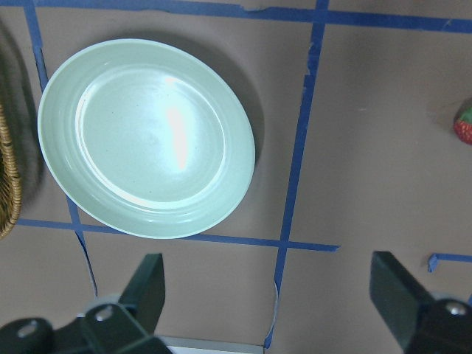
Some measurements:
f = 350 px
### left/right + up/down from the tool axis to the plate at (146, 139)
Left by 10.6 centimetres, up by 3.8 centimetres.

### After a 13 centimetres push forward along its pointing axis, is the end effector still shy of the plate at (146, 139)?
Yes.

